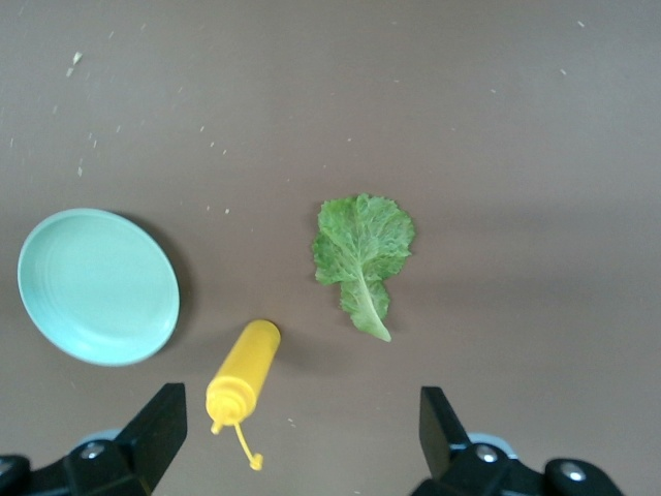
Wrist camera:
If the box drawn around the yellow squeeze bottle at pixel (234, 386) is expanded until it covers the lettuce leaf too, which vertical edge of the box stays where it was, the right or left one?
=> left
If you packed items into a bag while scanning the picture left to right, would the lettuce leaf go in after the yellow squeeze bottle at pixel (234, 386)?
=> yes
